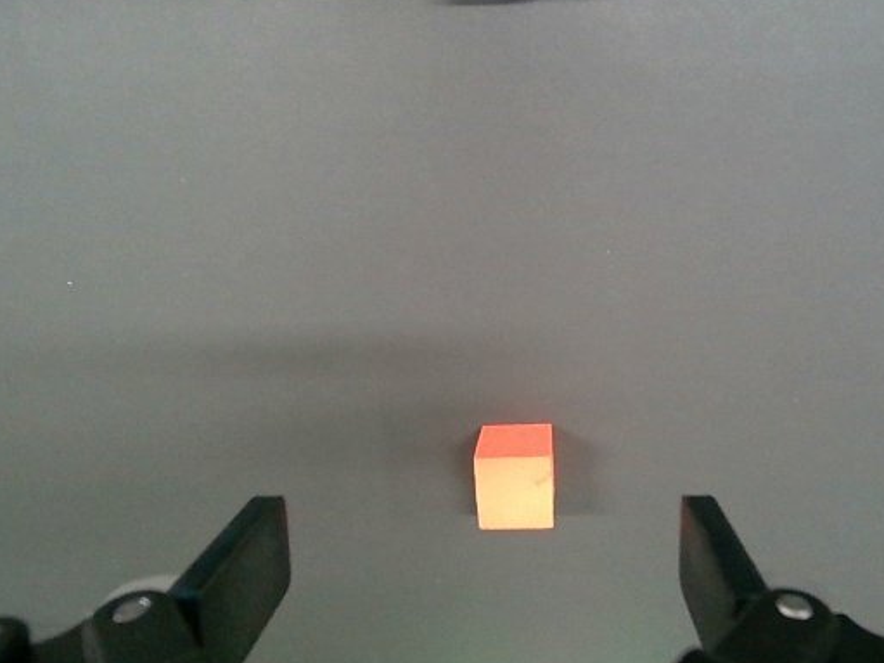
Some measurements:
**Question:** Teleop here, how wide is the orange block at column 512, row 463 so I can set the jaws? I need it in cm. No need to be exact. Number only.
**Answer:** 6

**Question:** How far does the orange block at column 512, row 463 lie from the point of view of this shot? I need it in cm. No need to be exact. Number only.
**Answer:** 53

